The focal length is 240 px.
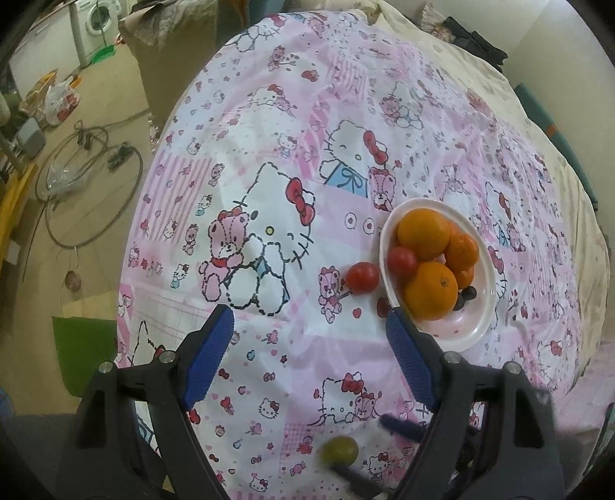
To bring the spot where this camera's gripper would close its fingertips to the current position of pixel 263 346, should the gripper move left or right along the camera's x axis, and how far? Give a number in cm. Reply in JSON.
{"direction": "left", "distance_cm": 3.6}

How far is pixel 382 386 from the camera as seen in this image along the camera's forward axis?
0.654 ft

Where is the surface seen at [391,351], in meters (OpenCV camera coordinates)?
(0.084, 0.107, 0.216)

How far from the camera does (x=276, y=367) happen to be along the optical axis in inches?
6.73

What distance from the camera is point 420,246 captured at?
23.3 centimetres

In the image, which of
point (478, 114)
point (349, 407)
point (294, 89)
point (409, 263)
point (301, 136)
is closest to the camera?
point (349, 407)

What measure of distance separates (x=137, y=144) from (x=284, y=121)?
0.894 meters

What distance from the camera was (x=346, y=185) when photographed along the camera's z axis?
258mm

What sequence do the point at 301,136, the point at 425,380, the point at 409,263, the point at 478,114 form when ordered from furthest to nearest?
1. the point at 478,114
2. the point at 301,136
3. the point at 409,263
4. the point at 425,380

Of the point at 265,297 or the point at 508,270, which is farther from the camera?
the point at 508,270

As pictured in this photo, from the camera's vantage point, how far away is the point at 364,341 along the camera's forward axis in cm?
21.2

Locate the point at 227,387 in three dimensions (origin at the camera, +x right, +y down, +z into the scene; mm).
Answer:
(-64, 109, 153)

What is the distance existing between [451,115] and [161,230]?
58.1 centimetres

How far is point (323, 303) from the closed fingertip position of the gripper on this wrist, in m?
0.087

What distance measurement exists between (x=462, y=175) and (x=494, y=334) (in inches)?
10.86

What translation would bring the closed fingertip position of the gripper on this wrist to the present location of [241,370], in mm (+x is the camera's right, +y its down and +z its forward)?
(-52, 61, 30)

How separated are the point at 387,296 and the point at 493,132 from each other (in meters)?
0.543

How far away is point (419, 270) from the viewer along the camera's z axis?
22.3 cm

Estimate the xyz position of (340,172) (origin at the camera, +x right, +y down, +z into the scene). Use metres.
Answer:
(0.036, -0.085, 0.262)

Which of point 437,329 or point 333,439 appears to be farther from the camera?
point 437,329

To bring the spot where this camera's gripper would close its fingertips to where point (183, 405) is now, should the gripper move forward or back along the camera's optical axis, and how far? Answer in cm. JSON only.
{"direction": "back", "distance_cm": 7.8}

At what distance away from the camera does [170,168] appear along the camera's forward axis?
22.7cm

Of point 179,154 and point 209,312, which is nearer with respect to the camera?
point 209,312

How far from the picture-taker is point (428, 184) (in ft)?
1.024

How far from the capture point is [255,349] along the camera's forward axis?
0.556ft

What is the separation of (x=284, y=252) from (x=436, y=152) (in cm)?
33.5

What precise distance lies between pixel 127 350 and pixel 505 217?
0.627 metres
